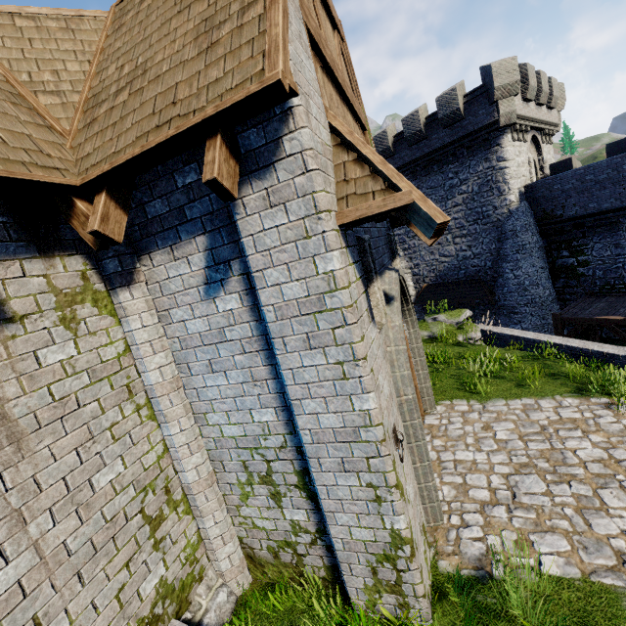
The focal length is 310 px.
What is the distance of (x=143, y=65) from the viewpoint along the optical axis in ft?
12.0

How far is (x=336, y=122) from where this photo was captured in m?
3.61

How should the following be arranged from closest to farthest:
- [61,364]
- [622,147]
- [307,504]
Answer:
1. [61,364]
2. [307,504]
3. [622,147]

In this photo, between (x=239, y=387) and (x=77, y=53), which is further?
(x=77, y=53)

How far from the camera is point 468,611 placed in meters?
3.60

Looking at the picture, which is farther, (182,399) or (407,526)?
(182,399)

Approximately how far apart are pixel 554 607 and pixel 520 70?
80.4ft

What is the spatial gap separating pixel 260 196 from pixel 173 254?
1.49 meters

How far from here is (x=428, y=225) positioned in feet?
9.11

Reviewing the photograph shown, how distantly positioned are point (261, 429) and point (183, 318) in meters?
1.77

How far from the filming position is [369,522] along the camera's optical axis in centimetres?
362

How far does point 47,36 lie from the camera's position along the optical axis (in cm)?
450

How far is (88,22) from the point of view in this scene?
4.84 meters

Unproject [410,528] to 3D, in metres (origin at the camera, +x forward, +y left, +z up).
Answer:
(3.61, -1.12, -2.49)

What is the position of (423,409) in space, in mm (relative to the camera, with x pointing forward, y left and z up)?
(8047, -2829, -2477)

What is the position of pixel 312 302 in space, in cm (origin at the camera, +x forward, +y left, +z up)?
(318, 0, 10)

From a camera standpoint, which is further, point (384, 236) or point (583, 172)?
point (583, 172)

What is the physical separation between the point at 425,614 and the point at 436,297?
22052mm

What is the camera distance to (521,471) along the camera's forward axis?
5.52 meters

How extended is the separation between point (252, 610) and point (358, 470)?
116 inches

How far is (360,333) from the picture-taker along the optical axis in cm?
318

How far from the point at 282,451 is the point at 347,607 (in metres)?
2.21

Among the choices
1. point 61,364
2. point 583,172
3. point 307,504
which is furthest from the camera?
point 583,172
